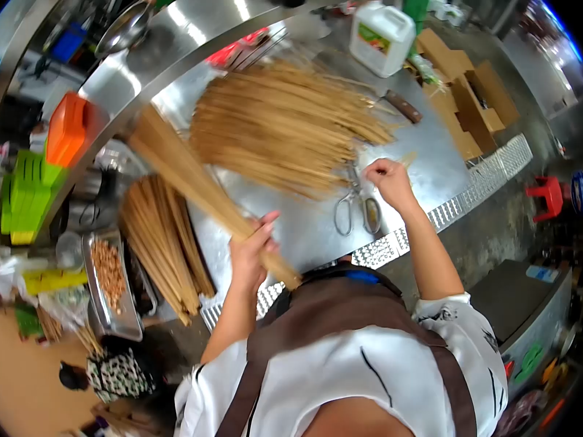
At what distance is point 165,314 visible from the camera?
2.057 feet

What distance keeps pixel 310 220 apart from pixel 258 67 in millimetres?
483

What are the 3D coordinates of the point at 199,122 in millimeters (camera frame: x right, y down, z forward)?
(-262, -278, 567)

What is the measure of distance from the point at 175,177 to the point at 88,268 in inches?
27.39

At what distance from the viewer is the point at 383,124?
50.8 centimetres

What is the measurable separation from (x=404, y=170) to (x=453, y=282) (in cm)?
22.4

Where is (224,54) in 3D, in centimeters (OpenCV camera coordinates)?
(-19.8, -51.7, 54.6)

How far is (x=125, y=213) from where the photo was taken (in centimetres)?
58.3

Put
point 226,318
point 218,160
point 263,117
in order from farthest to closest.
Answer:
1. point 218,160
2. point 263,117
3. point 226,318

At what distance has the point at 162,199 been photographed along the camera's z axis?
0.558 meters

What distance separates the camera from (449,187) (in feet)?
1.630

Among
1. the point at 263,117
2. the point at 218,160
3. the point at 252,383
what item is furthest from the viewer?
the point at 218,160

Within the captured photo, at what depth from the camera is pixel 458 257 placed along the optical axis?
130.6cm

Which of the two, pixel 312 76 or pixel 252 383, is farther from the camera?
pixel 312 76

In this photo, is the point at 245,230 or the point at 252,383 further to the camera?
the point at 245,230

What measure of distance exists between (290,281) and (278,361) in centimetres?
16.6

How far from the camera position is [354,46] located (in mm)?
474

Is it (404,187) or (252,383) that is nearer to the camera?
(252,383)

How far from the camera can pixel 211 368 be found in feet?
0.686

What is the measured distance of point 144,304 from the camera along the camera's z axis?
0.599m

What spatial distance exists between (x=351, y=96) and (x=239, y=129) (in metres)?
0.308

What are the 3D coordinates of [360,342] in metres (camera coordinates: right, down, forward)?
(0.078, 0.137, 0.215)

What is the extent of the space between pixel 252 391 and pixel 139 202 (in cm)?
61.0
